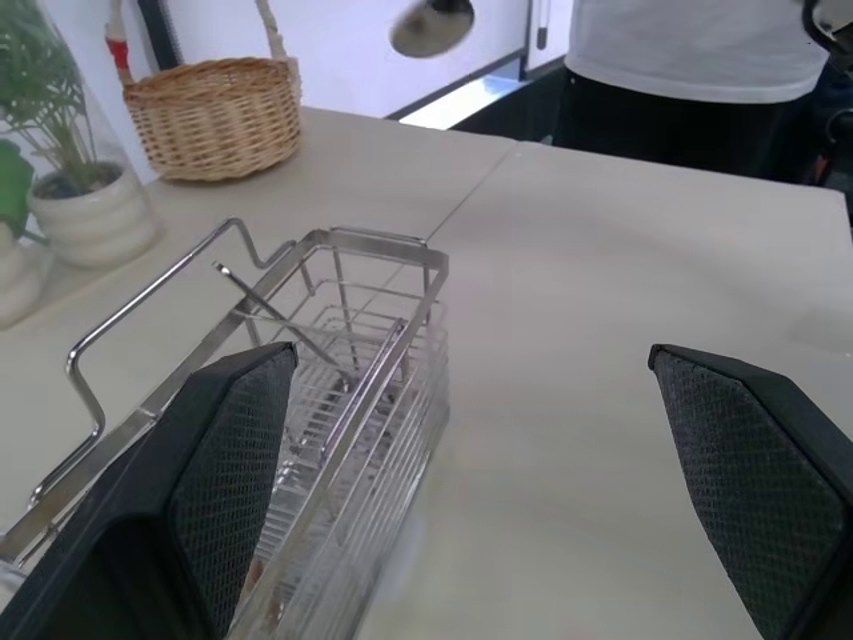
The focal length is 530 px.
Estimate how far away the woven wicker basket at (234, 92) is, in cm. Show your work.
Real size ≈ 20.2 cm
Endpoints: (131, 116), (299, 78)
Apparent size = √((299 - 131)² + (116 - 78)²) = 172 px
Distance = focal length · real size / apparent size = 530 · 20.2 / 172 = 62.2 cm
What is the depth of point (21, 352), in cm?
42.5
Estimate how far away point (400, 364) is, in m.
0.229
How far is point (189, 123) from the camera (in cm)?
57.8
